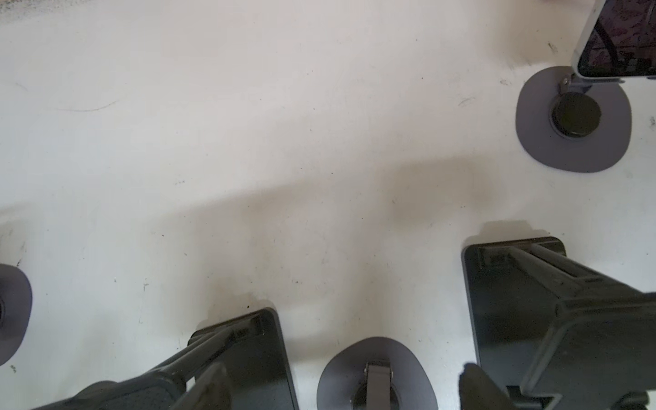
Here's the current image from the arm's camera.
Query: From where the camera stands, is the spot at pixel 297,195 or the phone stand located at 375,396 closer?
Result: the phone stand located at 375,396
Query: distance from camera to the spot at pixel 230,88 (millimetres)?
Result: 289 millimetres
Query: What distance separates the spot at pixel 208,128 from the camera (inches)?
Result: 11.2 inches
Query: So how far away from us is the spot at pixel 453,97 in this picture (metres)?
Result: 0.251 metres
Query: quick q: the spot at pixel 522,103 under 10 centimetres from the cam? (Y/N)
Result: N
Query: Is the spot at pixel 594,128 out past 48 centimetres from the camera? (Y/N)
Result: N
